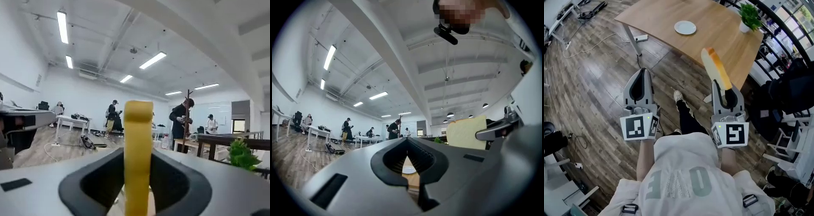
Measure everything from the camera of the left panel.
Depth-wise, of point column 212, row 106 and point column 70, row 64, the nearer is point column 70, row 64.
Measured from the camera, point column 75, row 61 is 5.06 m away.
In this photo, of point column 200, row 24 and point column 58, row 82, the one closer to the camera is point column 200, row 24.
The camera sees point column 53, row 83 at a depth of 5.34 m.
